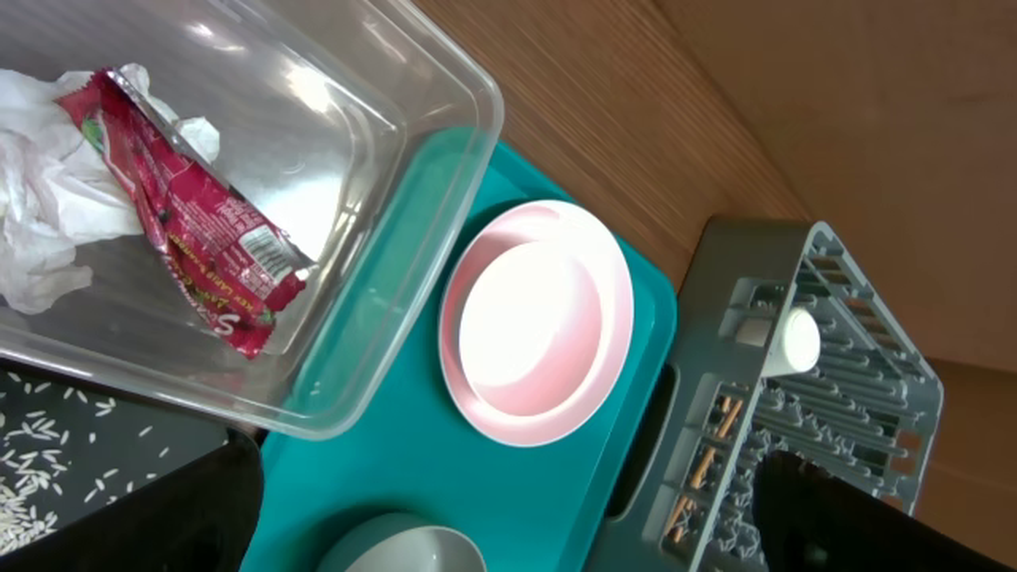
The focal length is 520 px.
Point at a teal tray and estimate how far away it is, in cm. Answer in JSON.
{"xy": [410, 463], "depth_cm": 35.9}
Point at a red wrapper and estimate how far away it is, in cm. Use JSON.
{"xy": [228, 251], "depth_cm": 26.1}
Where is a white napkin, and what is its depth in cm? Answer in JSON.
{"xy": [65, 204], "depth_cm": 21.4}
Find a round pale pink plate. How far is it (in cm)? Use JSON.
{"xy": [552, 223], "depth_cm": 39.0}
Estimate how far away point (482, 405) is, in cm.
37.6
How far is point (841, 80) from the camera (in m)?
0.444
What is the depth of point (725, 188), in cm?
54.5
